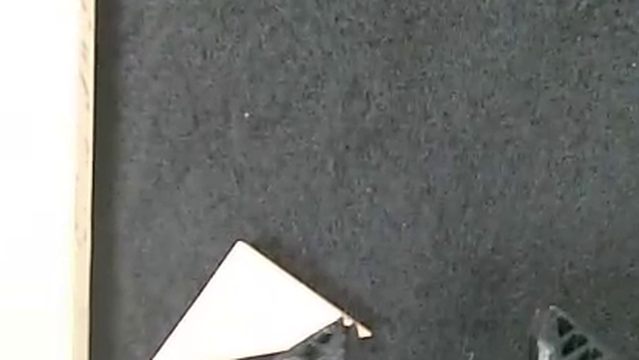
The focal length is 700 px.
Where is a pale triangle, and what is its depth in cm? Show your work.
Location: (243, 314)
Edge pixels: (237, 243), (257, 356)
Size in the image = sqrt((257 - 237)**2 + (356 - 243)**2) = 115 px
True size ~ 2.5 cm
Distance from the camera = focal length * true size / size in the image = 700 * 2.5 / 115 = 15.2 cm
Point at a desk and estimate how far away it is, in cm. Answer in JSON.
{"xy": [627, 74], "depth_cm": 17.2}
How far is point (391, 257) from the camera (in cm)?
16.5
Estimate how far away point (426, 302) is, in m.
0.165
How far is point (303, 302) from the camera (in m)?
0.155
